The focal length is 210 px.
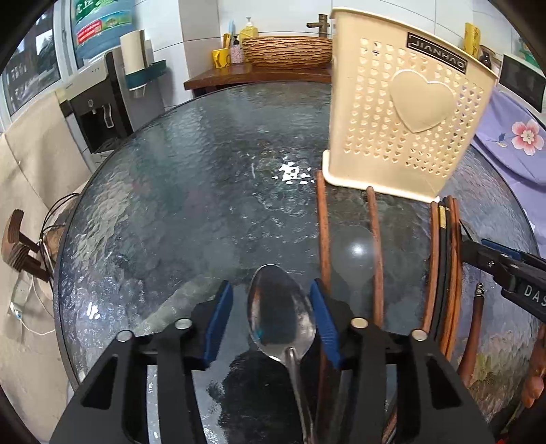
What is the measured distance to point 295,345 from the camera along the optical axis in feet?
0.314

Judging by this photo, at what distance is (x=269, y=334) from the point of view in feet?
0.332

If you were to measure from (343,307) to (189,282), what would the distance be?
102mm

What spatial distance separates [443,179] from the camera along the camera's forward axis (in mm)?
149

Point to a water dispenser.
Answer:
(99, 106)

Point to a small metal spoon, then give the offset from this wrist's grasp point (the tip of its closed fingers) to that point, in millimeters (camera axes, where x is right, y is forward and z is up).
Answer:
[280,314], offset (4, -26, -10)

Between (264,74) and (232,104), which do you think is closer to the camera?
(232,104)

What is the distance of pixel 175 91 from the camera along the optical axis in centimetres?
70.4

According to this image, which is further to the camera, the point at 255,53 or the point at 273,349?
the point at 255,53

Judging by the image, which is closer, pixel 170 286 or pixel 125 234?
pixel 170 286

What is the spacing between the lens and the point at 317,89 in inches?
16.60

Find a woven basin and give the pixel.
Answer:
[287,51]

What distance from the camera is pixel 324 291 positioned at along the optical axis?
0.102 metres

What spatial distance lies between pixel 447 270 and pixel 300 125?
258mm

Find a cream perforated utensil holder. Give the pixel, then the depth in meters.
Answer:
[403, 123], 0.122 meters

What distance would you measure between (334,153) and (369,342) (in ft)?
0.492

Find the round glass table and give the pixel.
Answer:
(205, 191)

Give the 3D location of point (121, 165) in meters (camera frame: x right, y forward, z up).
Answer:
(-0.227, 0.244, 0.096)

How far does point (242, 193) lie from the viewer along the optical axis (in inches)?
7.37

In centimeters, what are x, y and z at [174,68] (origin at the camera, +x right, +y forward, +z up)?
(-41.3, 61.2, 68.2)

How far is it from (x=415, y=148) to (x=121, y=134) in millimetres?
917

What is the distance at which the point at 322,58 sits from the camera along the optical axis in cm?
58.2
